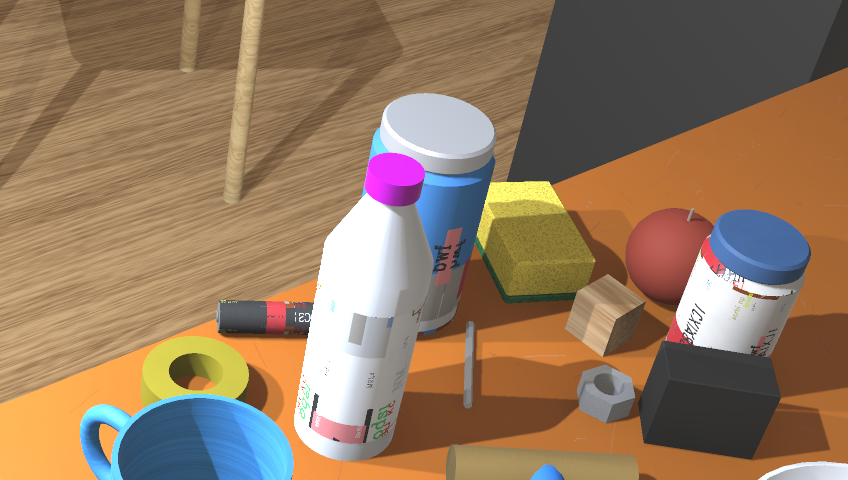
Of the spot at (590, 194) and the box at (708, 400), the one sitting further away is the spot at (590, 194).
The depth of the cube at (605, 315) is 885 mm.
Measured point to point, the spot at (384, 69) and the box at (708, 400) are 1704 mm apart.
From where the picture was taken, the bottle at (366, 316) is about 715 mm away.
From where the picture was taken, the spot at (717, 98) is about 1813 mm away.
